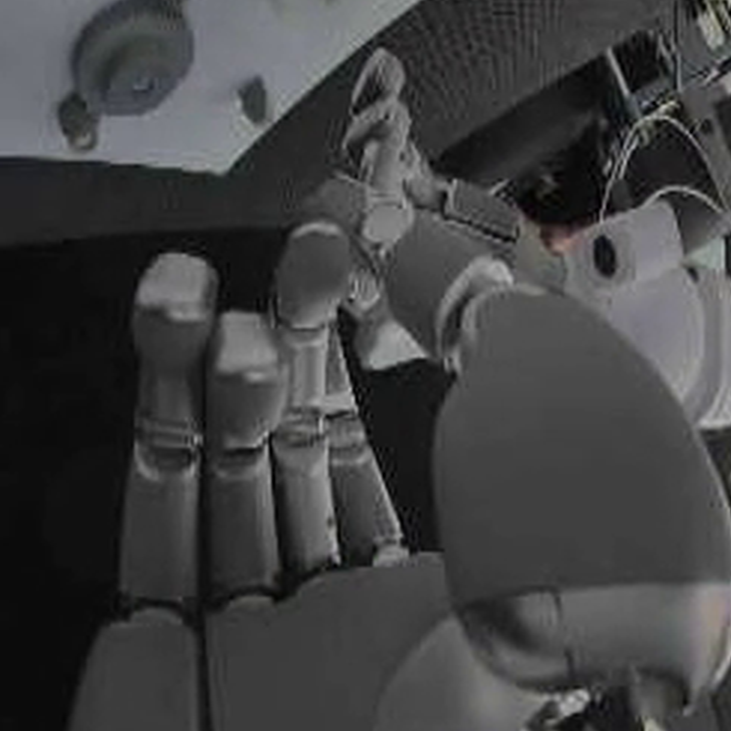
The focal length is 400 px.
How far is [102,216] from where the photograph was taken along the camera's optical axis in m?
0.285

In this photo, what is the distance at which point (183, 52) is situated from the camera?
0.527 feet

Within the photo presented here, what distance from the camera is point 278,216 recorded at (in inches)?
21.04

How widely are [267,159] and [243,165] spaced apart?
0.026 meters

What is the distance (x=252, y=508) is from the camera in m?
0.102

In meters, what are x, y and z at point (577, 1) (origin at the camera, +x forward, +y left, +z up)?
(0.309, -0.216, 0.304)

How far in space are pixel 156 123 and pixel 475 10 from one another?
260 millimetres

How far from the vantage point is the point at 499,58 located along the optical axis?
381 millimetres

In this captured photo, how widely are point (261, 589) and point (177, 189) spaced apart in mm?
317

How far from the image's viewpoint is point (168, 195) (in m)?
0.321

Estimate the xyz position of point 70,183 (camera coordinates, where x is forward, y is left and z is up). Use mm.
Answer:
(223, 205, 94)

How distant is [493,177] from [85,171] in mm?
1438

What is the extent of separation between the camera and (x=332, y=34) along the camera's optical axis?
232 mm

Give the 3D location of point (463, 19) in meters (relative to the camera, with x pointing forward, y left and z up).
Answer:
(0.283, -0.080, 0.237)

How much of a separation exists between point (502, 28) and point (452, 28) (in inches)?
2.89

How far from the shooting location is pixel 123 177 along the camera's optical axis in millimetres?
257

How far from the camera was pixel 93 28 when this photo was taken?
0.131m
